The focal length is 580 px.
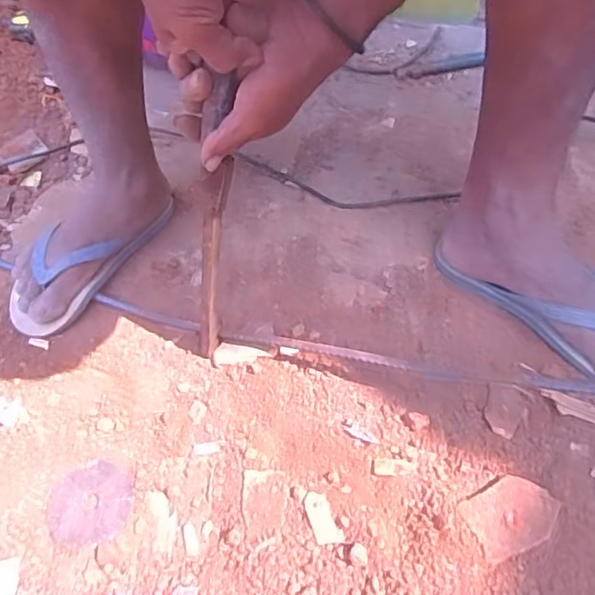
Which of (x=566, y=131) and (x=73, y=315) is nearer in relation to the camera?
(x=566, y=131)

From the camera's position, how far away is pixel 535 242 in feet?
1.946

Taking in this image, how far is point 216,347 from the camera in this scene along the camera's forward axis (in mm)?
631

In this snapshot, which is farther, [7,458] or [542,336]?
[542,336]

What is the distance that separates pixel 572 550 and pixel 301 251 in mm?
411

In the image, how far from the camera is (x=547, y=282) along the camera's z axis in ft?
1.959

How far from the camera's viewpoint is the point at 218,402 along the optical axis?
1.958ft

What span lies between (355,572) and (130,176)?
18.51 inches

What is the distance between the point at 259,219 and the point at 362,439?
1.107ft

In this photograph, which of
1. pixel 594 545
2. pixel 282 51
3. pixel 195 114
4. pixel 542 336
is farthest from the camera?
pixel 542 336

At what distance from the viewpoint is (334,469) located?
1.761 ft

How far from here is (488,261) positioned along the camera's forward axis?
0.620 meters

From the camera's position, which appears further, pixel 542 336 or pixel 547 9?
pixel 542 336

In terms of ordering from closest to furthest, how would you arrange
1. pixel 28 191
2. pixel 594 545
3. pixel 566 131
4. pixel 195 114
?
pixel 195 114, pixel 594 545, pixel 566 131, pixel 28 191

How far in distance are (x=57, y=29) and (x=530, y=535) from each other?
602 millimetres

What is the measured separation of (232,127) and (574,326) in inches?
16.13

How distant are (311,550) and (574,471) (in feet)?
0.785

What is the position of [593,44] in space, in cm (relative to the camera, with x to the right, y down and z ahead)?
(24.9, -21.5, 48.6)

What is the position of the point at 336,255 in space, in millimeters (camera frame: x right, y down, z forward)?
(47, -55, 723)

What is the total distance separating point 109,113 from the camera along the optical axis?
59.4cm

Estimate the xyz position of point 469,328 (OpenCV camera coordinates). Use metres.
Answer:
(0.184, 0.030, 0.640)

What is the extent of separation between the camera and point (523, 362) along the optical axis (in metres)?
0.605

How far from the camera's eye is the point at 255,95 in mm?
398
